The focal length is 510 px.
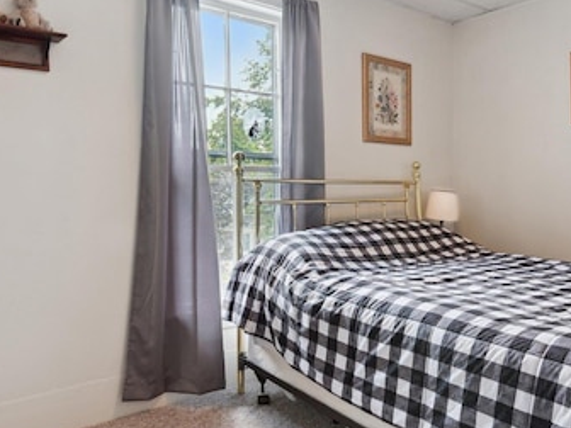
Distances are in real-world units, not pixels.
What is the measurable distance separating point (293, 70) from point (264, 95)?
0.76 ft

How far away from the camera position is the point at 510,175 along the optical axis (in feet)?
11.6

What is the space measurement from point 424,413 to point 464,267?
43.1 inches

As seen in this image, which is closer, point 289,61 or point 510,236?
point 289,61

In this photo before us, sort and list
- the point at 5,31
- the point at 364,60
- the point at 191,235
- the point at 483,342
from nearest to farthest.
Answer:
the point at 483,342, the point at 5,31, the point at 191,235, the point at 364,60

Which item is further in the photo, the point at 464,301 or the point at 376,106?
the point at 376,106

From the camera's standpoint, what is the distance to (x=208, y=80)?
9.33 feet

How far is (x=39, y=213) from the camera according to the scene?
2331 mm

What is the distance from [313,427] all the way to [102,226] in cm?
135

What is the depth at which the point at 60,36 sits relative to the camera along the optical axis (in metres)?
2.23

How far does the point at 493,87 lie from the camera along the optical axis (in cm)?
360

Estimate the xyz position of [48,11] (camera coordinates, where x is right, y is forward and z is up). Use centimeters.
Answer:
(-104, 230, 90)

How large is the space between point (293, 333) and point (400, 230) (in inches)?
40.2

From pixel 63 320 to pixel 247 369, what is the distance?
1.02 metres

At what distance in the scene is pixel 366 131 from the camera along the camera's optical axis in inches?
133

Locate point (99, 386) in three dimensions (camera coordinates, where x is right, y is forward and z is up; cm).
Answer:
(-85, 251, -79)

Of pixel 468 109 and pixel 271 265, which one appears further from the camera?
pixel 468 109

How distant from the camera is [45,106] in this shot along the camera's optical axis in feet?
7.60

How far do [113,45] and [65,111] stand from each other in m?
0.39

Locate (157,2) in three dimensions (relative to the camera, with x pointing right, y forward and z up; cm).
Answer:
(-61, 246, 102)

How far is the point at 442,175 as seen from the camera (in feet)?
12.7

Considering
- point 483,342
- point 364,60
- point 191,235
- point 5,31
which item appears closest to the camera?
point 483,342

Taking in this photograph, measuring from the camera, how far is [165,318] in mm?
2598
